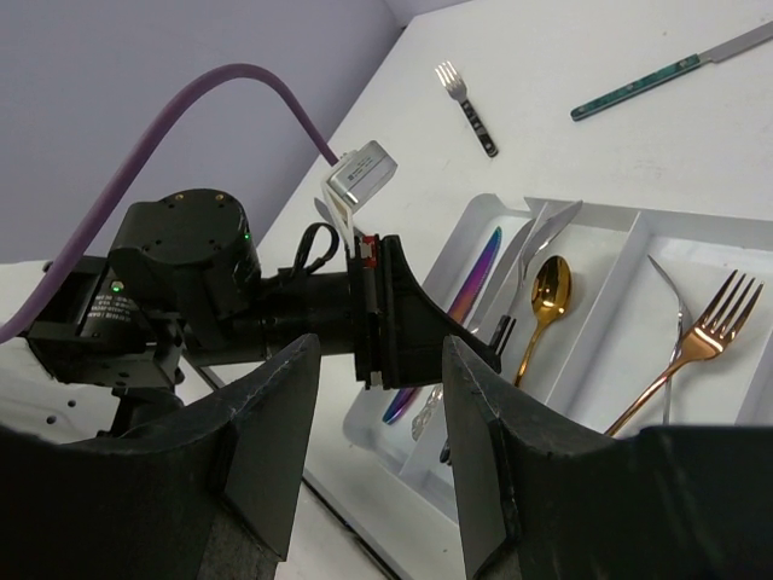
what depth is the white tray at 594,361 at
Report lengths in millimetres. ~347 millimetres
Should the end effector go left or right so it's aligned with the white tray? right
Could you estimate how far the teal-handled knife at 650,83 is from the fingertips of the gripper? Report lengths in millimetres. ~435 millimetres
